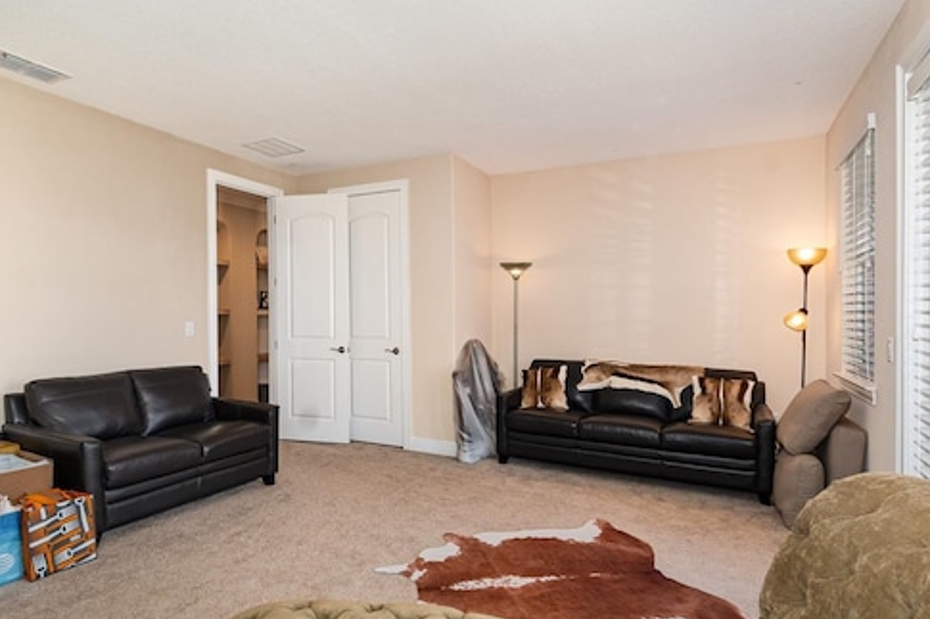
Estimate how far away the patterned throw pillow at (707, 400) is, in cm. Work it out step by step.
Opposite edges: (706, 377), (706, 424)
Actual size ≈ 36.4 cm
Size in pixels = 424 - 377 = 47 px
Focal length ≈ 570 px
Distance from the camera = focal length · actual size / size in pixels = 570 · 36.4 / 47 = 441.4 cm
